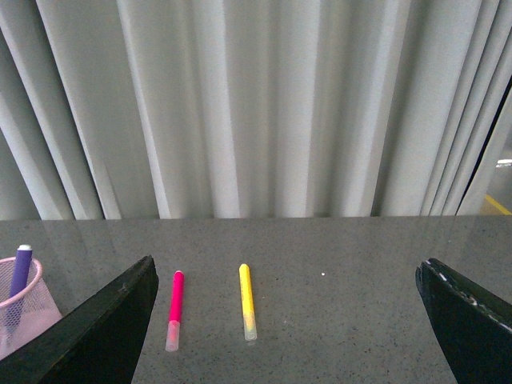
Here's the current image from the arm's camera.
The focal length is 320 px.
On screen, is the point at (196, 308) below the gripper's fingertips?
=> Yes.
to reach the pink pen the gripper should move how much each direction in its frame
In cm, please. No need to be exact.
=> Left 12 centimetres, down 29 centimetres, forward 22 centimetres.
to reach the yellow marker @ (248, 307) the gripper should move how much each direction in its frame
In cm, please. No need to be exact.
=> Left 2 centimetres, down 29 centimetres, forward 23 centimetres.
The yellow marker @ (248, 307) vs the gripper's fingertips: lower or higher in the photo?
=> Lower.
